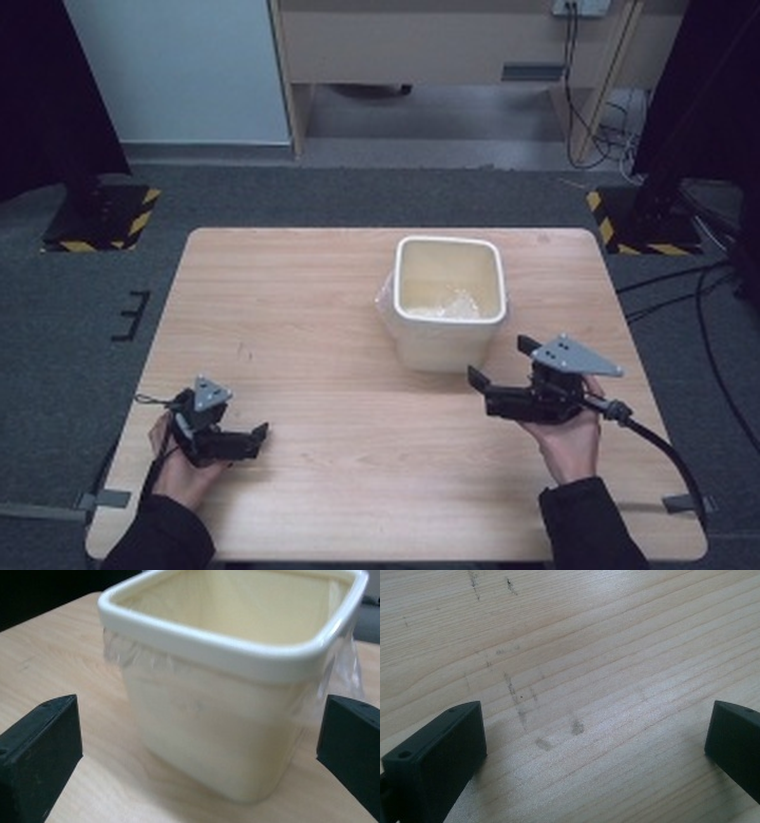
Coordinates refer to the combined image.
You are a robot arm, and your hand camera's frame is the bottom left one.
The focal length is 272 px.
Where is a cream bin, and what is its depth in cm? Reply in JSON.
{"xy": [236, 664], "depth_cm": 13.4}
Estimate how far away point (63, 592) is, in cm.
134.0
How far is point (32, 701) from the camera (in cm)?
34.7
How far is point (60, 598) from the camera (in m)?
1.334
